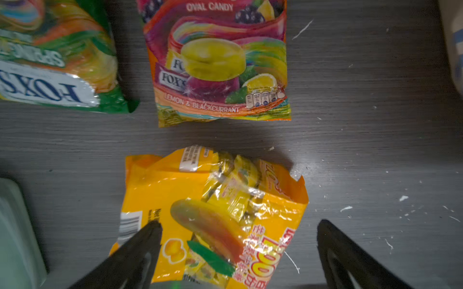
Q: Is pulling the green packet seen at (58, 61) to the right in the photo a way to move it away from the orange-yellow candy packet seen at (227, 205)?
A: no
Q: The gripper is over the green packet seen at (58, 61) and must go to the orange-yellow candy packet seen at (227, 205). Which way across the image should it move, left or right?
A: right
